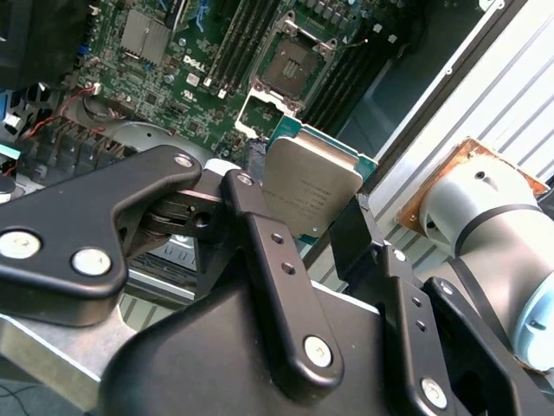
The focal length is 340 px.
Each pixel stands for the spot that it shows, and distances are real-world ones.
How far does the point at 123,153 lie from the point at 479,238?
428mm

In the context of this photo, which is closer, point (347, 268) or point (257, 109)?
point (347, 268)

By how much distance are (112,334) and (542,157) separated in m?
0.59

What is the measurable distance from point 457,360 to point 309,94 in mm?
363

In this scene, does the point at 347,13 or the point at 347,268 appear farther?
the point at 347,13

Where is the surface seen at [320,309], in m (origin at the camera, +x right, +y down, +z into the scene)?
(0.009, 0.022, 0.072)

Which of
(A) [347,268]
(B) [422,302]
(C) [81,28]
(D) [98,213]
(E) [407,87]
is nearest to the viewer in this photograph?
(D) [98,213]

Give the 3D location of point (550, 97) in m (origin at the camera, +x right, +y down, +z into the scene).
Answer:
(0.357, -0.141, 0.441)

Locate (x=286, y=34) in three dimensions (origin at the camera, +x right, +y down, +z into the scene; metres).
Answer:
(0.011, -0.189, 0.374)

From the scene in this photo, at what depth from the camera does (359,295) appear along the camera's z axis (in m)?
0.11

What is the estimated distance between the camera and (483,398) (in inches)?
3.42

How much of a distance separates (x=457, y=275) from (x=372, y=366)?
1.132ft

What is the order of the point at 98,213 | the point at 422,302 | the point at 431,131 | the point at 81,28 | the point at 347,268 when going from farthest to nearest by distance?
the point at 431,131 → the point at 81,28 → the point at 347,268 → the point at 422,302 → the point at 98,213

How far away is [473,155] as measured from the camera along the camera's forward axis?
0.47 meters

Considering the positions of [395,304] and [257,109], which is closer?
[395,304]

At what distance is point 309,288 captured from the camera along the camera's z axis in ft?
0.25

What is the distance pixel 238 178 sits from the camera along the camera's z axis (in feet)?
0.35

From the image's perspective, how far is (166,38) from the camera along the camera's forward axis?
1.230 ft

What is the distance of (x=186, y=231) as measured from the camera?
10.4 centimetres

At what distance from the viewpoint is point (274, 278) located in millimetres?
72

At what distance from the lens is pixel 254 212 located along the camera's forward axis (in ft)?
0.31

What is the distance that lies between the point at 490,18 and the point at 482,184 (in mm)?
268

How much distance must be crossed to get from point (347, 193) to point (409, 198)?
16.03 inches
